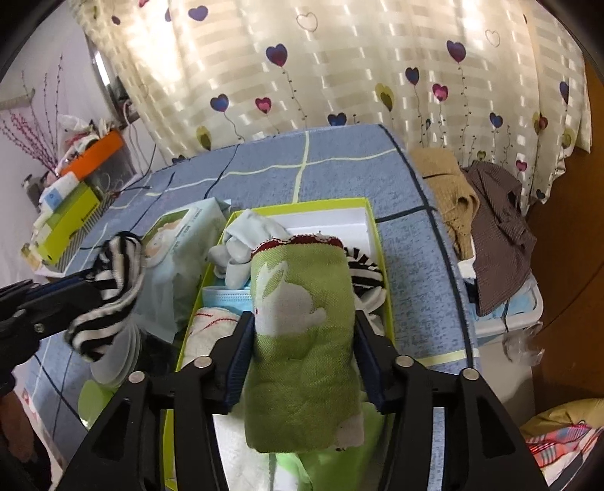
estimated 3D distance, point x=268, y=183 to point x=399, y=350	29 centimeters
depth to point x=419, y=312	17 centimeters
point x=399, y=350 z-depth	15 centimeters
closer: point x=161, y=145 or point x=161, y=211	point x=161, y=211
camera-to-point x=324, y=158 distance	37 centimeters
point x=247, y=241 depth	19 centimeters
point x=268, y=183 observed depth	35 centimeters
